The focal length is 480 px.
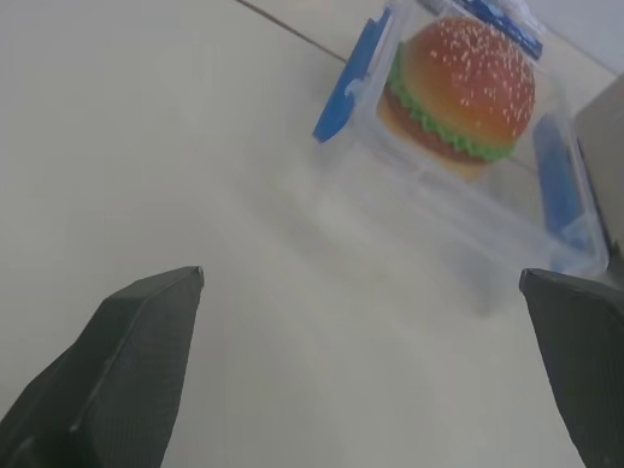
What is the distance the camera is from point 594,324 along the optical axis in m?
0.07

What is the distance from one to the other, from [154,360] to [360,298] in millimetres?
136

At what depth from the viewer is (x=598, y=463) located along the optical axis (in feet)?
0.23

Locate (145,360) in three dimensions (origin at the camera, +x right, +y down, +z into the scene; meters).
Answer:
(-0.025, 0.019, 0.071)

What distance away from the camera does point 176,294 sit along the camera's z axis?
0.283 ft

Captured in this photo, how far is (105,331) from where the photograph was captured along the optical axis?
0.223 feet

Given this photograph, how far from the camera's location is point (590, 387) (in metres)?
0.07

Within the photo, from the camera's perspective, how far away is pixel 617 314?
0.225 feet

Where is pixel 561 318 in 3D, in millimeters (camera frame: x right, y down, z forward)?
(46, 15, 84)

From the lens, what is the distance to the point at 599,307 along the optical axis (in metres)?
0.07

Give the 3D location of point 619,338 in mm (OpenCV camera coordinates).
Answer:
(46, 16, 67)

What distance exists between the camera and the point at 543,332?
0.09 meters

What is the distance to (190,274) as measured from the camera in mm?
95
